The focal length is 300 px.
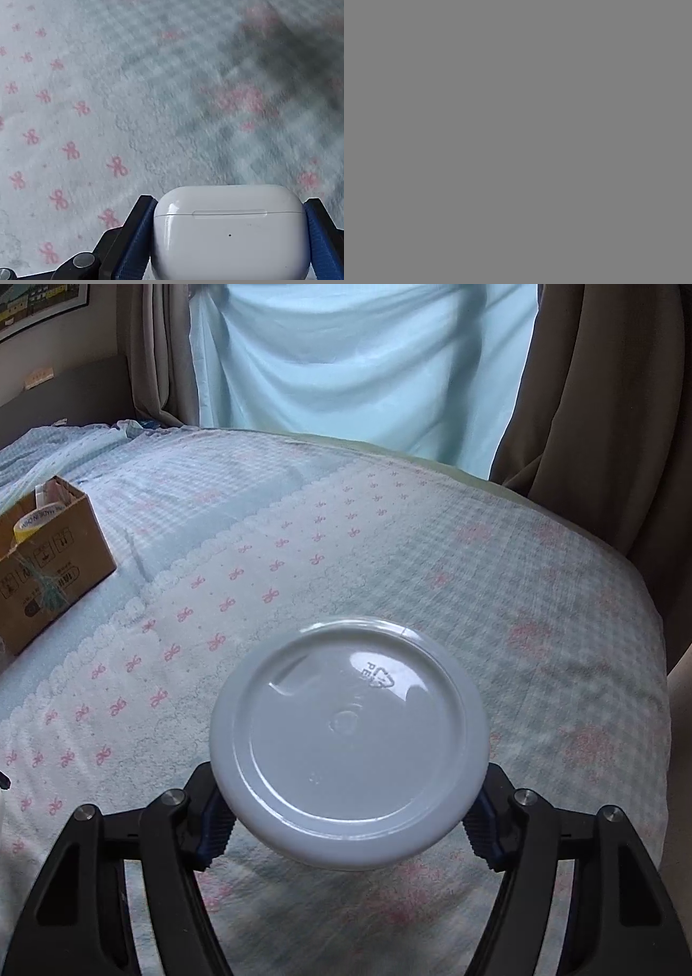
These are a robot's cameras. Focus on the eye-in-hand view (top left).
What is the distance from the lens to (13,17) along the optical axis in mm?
295

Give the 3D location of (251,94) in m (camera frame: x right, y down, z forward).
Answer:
(0.062, -0.035, 0.226)

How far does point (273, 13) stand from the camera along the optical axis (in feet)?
0.92

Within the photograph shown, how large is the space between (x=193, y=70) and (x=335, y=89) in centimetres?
12.2

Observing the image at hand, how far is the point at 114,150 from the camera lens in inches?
8.15

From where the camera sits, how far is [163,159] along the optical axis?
0.661ft

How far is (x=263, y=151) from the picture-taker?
20.0cm

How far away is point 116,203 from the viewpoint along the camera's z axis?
0.19 metres

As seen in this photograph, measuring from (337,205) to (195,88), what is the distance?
13.6cm

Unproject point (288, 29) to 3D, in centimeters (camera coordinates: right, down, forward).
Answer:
(11.2, -11.0, 26.6)

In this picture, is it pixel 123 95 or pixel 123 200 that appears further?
pixel 123 95

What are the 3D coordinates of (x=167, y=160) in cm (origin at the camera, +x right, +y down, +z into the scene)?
(-0.3, 1.4, 20.1)

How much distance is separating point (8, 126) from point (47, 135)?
4.1 centimetres

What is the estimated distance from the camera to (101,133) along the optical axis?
214 mm

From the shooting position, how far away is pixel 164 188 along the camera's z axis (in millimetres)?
191

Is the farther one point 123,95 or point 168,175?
point 123,95

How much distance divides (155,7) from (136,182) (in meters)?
0.19

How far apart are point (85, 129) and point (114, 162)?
0.120ft

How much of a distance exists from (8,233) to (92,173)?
0.246ft

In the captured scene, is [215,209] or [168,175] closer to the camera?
[215,209]

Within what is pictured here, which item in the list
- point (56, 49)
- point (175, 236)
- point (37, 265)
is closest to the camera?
point (175, 236)

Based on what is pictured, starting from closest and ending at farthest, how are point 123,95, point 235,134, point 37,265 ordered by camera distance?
1. point 37,265
2. point 235,134
3. point 123,95

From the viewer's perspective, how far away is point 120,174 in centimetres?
19.8
